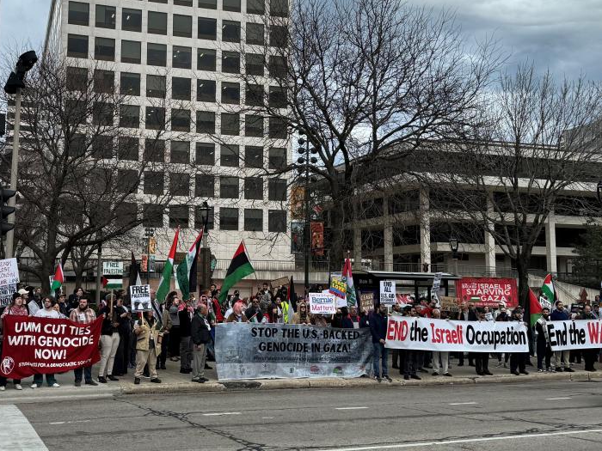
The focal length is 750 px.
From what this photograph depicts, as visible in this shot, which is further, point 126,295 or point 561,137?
point 561,137

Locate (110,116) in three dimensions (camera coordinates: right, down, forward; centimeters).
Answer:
(-761, -437, 2924)

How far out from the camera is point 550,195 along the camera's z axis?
33.2m

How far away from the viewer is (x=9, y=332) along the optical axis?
14157 millimetres

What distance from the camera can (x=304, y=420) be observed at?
38.6 feet

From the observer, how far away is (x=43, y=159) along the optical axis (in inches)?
1060

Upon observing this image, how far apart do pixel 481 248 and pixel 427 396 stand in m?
53.4

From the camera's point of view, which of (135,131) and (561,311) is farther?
(135,131)

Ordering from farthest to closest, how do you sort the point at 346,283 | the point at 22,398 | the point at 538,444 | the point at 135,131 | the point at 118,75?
the point at 118,75 > the point at 135,131 > the point at 346,283 > the point at 22,398 > the point at 538,444

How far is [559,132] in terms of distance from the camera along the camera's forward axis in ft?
109

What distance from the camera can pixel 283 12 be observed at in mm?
29316

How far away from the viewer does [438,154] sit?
3111cm

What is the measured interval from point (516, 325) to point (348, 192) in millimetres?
9264

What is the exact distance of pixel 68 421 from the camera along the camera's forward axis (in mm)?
10927

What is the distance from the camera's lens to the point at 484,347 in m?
20.4

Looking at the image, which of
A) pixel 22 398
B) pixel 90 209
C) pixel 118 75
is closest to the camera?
pixel 22 398

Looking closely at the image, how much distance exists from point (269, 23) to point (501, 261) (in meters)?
51.6

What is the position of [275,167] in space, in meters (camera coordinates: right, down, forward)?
(-1.11, -2.48, 32.14)

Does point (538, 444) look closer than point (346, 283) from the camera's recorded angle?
Yes

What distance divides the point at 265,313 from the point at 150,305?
5.42 meters

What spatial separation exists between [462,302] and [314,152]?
819 cm

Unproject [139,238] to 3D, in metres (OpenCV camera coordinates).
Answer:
(-8.27, 0.66, 37.81)

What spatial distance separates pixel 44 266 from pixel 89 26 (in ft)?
139
